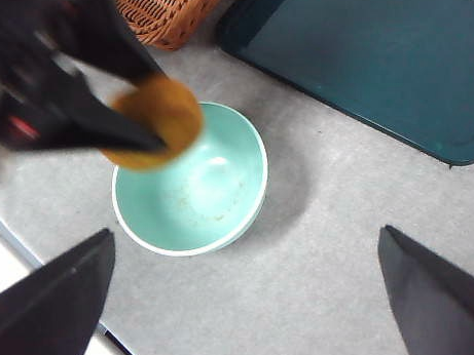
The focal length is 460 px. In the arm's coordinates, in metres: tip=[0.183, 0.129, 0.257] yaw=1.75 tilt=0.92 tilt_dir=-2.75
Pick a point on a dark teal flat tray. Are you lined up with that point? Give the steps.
Dark teal flat tray: at (387, 39)
Going straight down, the gripper lands at: (336, 338)
Error right in the picture ~ 0.068 m
Error up in the picture ~ 0.241 m
Picture right, in the arm's axes = (cos(yaw), sin(yaw)) = (cos(1.75), sin(1.75)) = (-0.178, 0.984)
Picture up, in the arm's axes = (-sin(yaw), cos(yaw)) = (-0.984, -0.178)
Move = error right * picture right + error up * picture up = 0.068 * (-0.178, 0.984) + 0.241 * (-0.984, -0.178) = (-0.249, 0.024) m
New position = tip + move = (0.183, 0.129) + (-0.249, 0.024) = (-0.066, 0.153) m
Length of the move = sqrt((-0.249)**2 + 0.024**2) = 0.250 m
Lined up (within 0.02 m)? 0.250 >= 0.02, so no
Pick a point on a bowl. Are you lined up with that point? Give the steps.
Bowl: at (192, 184)
Going straight down, the gripper lands at: (336, 338)
Error right in the picture ~ -0.111 m
Error up in the picture ~ 0.124 m
Picture right, in the arm's axes = (cos(yaw), sin(yaw)) = (cos(1.75), sin(1.75)) = (-0.178, 0.984)
Picture up, in the arm's axes = (-sin(yaw), cos(yaw)) = (-0.984, -0.178)
Move = error right * picture right + error up * picture up = -0.111 * (-0.178, 0.984) + 0.124 * (-0.984, -0.178) = (-0.102, -0.131) m
New position = tip + move = (0.183, 0.129) + (-0.102, -0.131) = (0.081, -0.002) m
Length of the move = sqrt((-0.102)**2 + (-0.131)**2) = 0.166 m
Lined up (within 0.02 m)? 0.166 >= 0.02, so no
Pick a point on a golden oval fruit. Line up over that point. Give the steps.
Golden oval fruit: at (156, 121)
Going straight down, the gripper lands at: (336, 338)
Error right in the picture ~ -0.080 m
Error up in the picture ~ 0.103 m
Picture right, in the arm's axes = (cos(yaw), sin(yaw)) = (cos(1.75), sin(1.75)) = (-0.178, 0.984)
Picture up, in the arm's axes = (-sin(yaw), cos(yaw)) = (-0.984, -0.178)
Move = error right * picture right + error up * picture up = -0.080 * (-0.178, 0.984) + 0.103 * (-0.984, -0.178) = (-0.087, -0.097) m
New position = tip + move = (0.183, 0.129) + (-0.087, -0.097) = (0.096, 0.032) m
Length of the move = sqrt((-0.087)**2 + (-0.097)**2) = 0.130 m
Lined up to begin with (within 0.02 m)? 0.130 >= 0.02, so no
